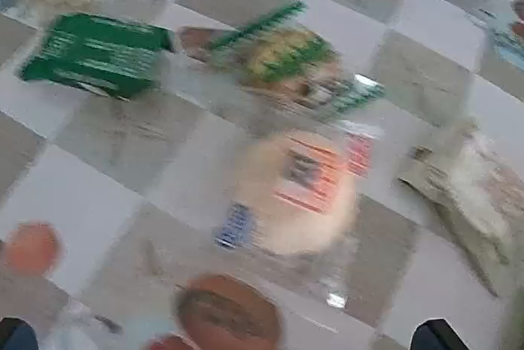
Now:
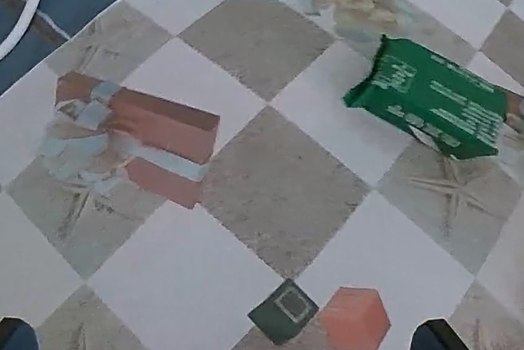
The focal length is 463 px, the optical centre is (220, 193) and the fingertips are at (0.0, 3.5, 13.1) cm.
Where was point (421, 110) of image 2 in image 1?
[75, 66]
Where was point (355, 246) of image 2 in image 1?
[33, 189]
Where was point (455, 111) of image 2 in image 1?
[105, 58]
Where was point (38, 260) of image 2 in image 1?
out of view
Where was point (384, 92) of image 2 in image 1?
[45, 61]
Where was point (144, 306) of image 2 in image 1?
out of view
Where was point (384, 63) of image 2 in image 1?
[48, 38]
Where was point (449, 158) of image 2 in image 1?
[119, 100]
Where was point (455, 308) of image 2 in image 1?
[124, 227]
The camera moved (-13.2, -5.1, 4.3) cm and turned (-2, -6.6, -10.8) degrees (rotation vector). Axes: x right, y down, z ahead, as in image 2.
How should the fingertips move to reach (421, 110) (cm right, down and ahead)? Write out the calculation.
Match in image 1: (75, 66)
Lens distortion: too large to triangulate
Depth ≈ 20.1 cm
Right of the camera ≈ 9.4 cm
Down from the camera ≈ -3.9 cm
Offset = (right, down, depth) − fingertips = (9.4, -3.9, 20.1) − (0.0, 3.5, 13.1) = (9.4, -7.4, 7.0) cm
Would the fingertips close on that exact spot? no
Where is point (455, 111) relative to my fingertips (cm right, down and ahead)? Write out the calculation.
Match in image 1: (105, 58)
Lens distortion: too large to triangulate
Depth ≈ 19.9 cm
Right of the camera ≈ 11.3 cm
Down from the camera ≈ -3.9 cm
Offset = (right, down, depth) − fingertips = (11.3, -3.9, 19.9) − (0.0, 3.5, 13.1) = (11.3, -7.4, 6.8) cm
Would the fingertips close on that exact spot? no
